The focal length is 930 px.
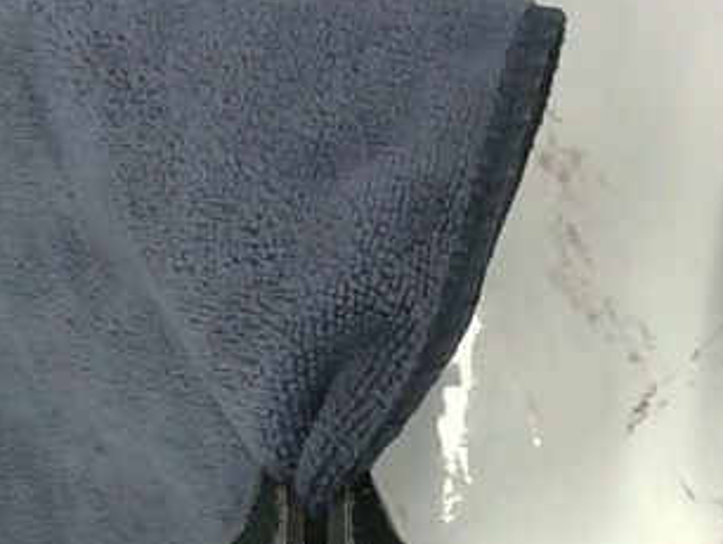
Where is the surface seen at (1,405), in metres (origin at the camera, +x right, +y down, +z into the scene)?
(-0.083, 0.031, 0.208)

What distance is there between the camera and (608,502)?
0.229m

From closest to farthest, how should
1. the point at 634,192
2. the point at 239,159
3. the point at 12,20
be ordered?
the point at 239,159, the point at 12,20, the point at 634,192

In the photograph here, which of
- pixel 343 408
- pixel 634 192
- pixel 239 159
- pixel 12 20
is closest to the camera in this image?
pixel 343 408

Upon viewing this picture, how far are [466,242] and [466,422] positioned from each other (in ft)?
0.316

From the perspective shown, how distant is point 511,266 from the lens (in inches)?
8.66

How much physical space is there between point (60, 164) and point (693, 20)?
0.459 feet

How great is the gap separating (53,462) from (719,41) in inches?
6.98

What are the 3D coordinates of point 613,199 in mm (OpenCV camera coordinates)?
(58, -16, 217)

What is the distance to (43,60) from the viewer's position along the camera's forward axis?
0.583ft

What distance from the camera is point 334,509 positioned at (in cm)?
11.9

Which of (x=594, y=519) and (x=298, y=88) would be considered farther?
(x=594, y=519)

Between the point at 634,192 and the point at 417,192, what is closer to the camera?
the point at 417,192

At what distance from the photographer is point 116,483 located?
0.200 meters

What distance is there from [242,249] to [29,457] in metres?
0.096

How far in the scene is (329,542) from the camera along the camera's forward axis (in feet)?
0.349

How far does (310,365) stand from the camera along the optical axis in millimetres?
135

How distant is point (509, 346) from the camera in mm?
223

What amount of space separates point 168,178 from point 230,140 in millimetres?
13

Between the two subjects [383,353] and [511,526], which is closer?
[383,353]

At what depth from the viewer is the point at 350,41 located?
0.517 ft

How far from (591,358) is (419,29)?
10.2cm

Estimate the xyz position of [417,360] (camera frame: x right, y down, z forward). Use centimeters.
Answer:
(0.8, 1.3, 13.4)
